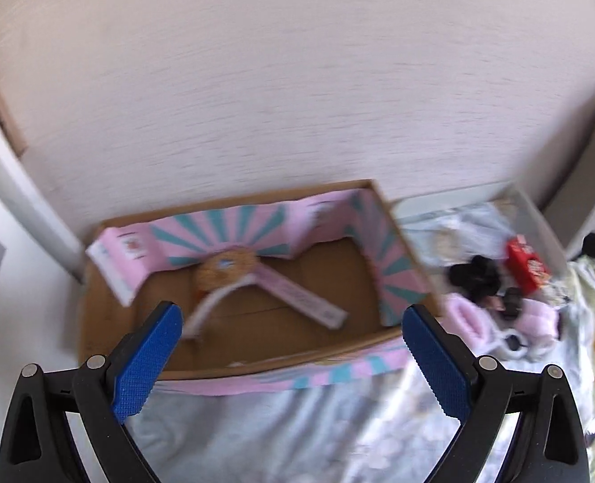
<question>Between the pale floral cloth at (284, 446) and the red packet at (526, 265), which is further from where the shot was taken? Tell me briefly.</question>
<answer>Looks like the red packet.</answer>
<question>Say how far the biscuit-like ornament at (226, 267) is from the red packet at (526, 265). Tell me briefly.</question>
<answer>Around 446 mm, point to point.</answer>
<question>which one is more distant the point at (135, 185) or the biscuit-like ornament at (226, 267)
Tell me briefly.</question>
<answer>the biscuit-like ornament at (226, 267)</answer>
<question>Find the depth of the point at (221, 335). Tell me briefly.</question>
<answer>That's 321 mm.</answer>
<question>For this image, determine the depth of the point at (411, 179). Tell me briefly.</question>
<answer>Depth: 366 mm.</answer>
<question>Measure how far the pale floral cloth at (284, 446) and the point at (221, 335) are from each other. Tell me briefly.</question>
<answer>Somewhere around 158 mm.</answer>
